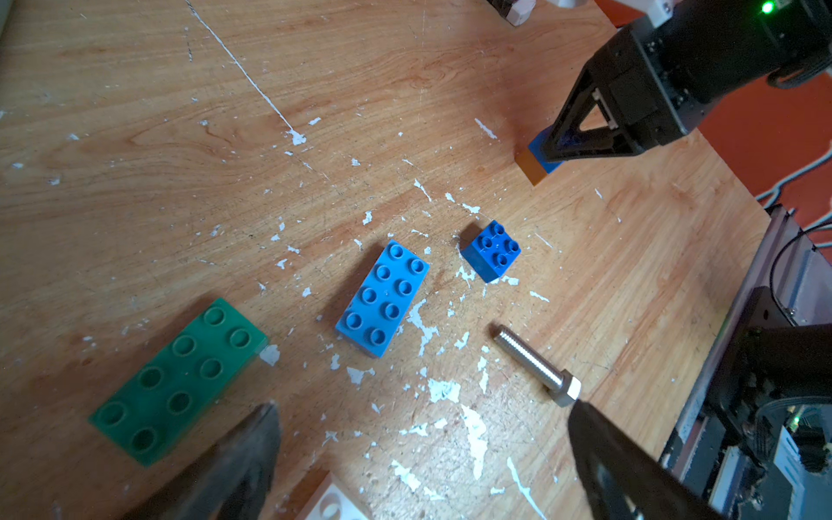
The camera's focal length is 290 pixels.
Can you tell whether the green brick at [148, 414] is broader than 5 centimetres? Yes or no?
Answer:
no
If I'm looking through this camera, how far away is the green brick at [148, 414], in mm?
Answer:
128 millimetres.
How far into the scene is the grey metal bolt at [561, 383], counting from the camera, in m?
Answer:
It's roughly 0.202 metres from the lens.
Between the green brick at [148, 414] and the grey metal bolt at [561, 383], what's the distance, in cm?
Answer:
Somewhere around 23.0 centimetres.
